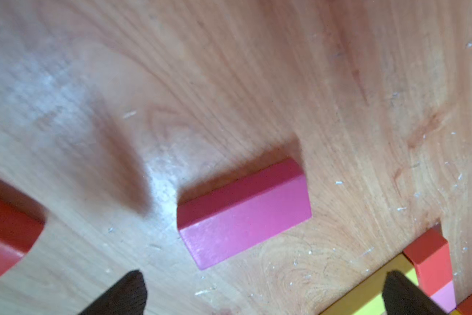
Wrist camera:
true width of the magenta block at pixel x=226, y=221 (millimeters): 31
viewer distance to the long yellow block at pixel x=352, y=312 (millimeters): 187
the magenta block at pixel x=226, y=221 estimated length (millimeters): 59
